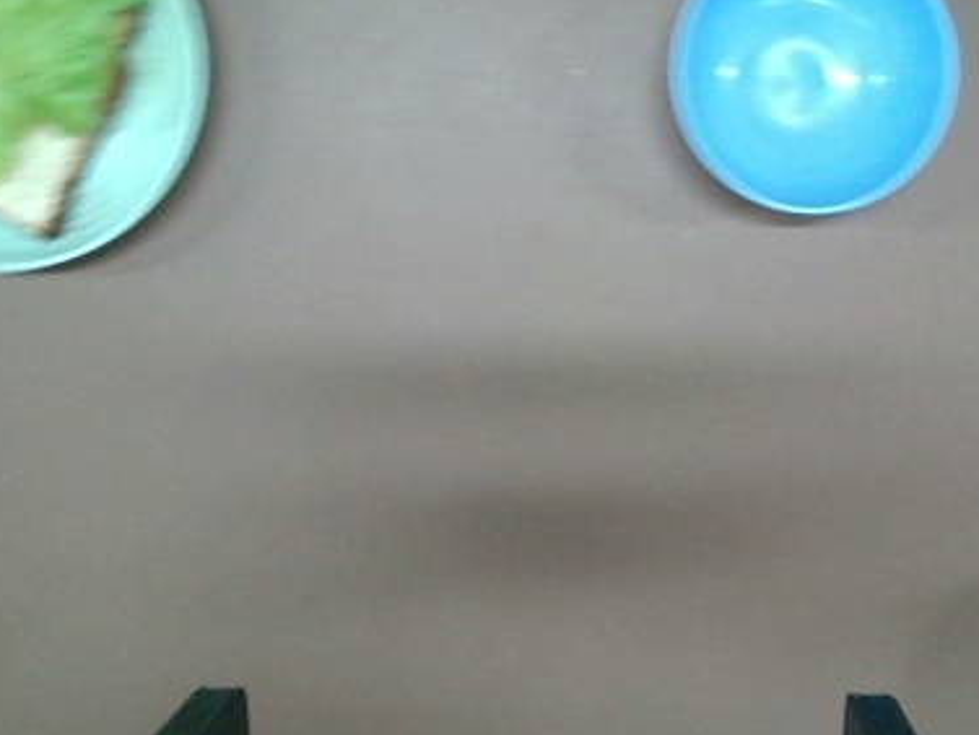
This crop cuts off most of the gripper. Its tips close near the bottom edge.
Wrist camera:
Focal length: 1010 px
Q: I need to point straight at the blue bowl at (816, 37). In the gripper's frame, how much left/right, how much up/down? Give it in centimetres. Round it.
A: right: 11, up: 18
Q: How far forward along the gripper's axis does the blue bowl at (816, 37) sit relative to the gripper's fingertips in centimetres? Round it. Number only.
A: 36
